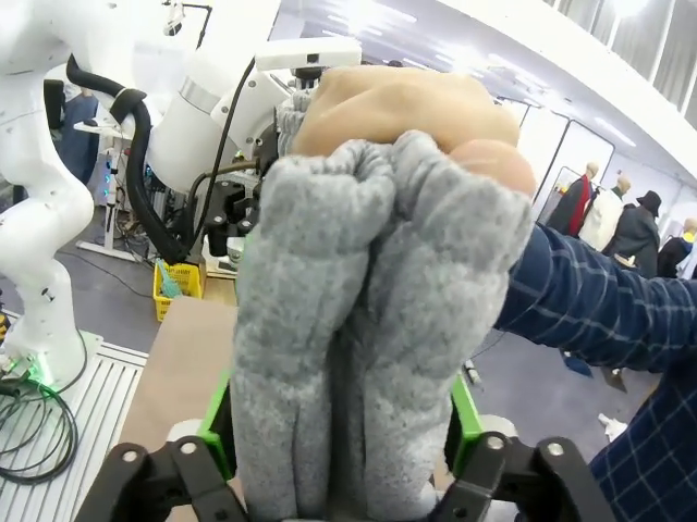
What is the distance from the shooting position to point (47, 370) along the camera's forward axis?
0.603 m

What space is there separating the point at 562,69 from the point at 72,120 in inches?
181.44

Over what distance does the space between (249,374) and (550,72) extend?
16.846 ft

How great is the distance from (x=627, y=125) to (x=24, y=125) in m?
5.574

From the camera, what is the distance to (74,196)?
56.8 centimetres

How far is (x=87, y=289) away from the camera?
1970mm

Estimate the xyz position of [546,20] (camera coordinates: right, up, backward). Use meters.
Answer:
(2.081, 2.662, -3.197)

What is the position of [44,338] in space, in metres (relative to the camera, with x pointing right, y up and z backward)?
(-0.582, -0.128, -0.587)

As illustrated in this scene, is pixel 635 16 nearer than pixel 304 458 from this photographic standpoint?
No

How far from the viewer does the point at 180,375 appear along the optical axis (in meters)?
0.649

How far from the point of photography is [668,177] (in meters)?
4.310

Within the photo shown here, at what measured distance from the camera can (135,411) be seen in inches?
21.42

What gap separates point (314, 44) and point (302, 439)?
249mm

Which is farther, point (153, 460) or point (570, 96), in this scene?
point (570, 96)

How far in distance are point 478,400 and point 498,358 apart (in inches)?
22.48

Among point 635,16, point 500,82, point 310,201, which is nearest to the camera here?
point 310,201

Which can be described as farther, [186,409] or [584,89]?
[584,89]

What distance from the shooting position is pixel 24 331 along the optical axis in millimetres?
582

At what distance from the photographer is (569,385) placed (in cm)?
262.8

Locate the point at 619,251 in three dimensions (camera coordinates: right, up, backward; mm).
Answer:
(2357, 175, -2887)

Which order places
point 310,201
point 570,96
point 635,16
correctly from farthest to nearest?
1. point 570,96
2. point 635,16
3. point 310,201

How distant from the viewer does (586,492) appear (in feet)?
0.246

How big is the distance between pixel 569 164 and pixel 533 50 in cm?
159.9
